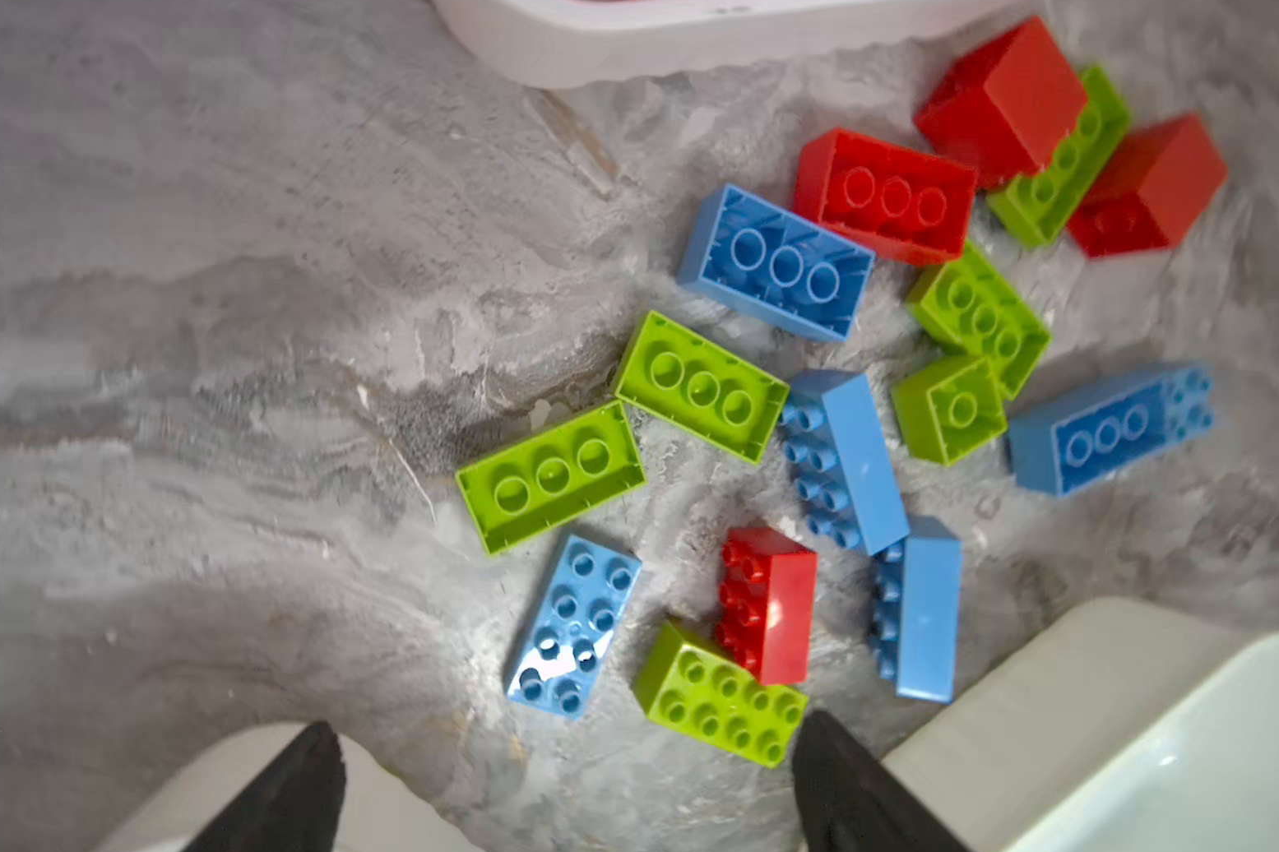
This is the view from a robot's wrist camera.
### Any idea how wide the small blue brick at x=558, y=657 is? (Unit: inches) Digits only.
1.3

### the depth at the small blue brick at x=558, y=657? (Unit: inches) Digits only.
8.3

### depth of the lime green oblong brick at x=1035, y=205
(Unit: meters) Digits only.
0.228

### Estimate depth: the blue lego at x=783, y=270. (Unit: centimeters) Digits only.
20.3

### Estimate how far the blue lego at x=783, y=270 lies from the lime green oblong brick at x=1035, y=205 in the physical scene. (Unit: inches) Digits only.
4.8

